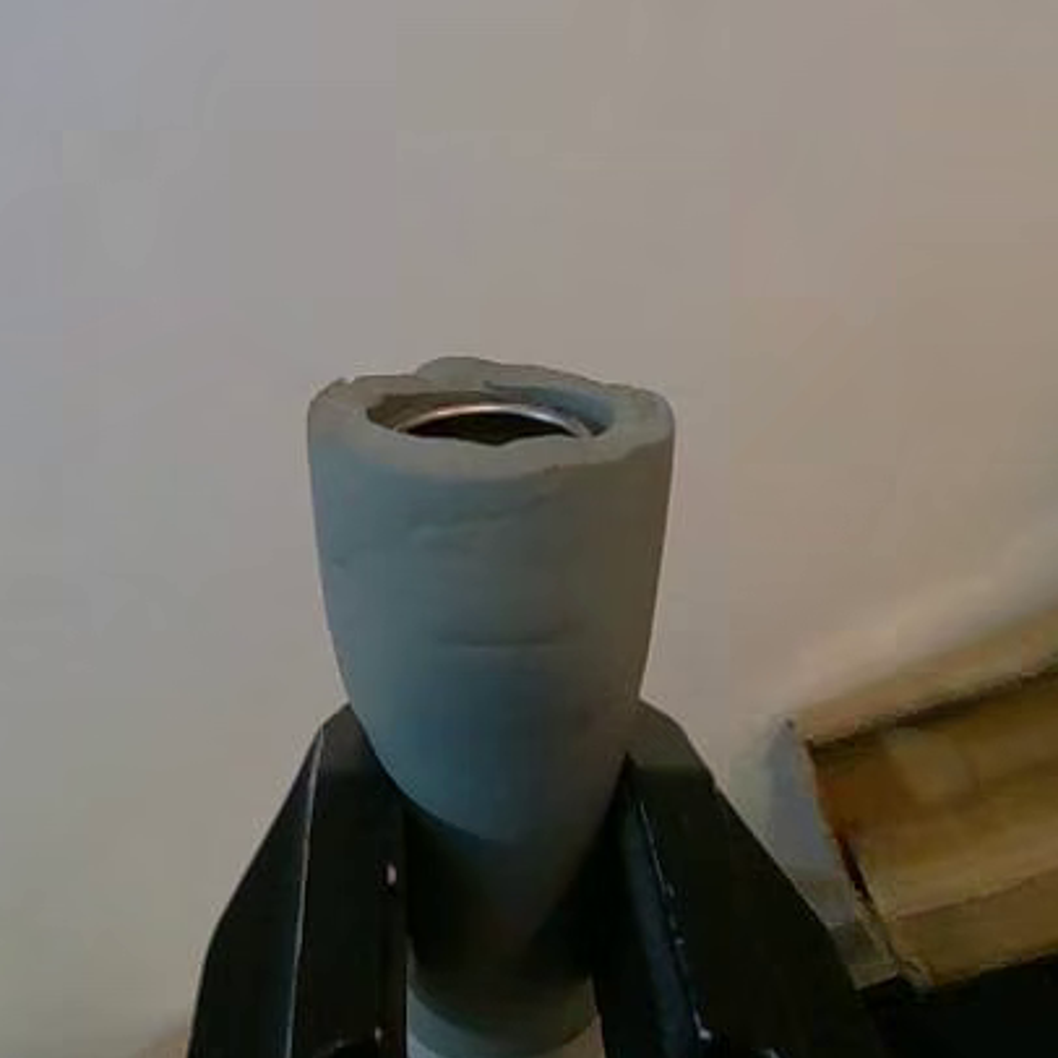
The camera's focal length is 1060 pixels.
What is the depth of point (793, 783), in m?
0.68
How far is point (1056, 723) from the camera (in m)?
0.55
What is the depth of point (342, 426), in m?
0.07
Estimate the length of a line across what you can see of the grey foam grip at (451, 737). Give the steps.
Physical span ≈ 5.3 cm
Opposite edges: (418, 995), (500, 365)
Apparent span = √((500 - 418)² + (995 - 365)²) = 635 px
